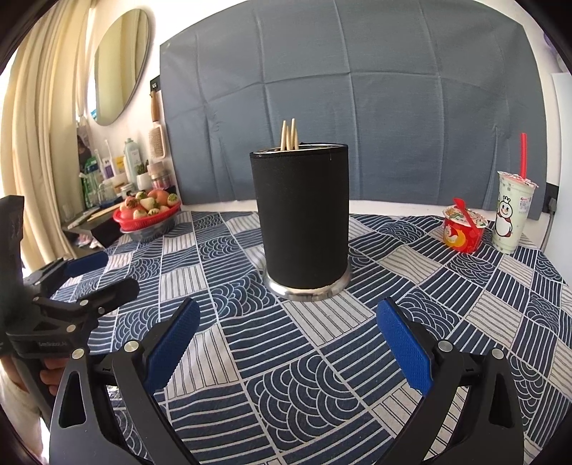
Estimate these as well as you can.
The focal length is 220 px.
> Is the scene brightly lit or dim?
The scene is brightly lit, with light coming in from the left near the curtain.
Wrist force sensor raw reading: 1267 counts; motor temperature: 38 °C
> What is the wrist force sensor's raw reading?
The wrist force sensor's raw reading is 1267 counts.
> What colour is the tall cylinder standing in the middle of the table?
Black
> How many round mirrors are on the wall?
One
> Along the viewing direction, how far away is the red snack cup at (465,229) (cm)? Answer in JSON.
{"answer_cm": 25.4}
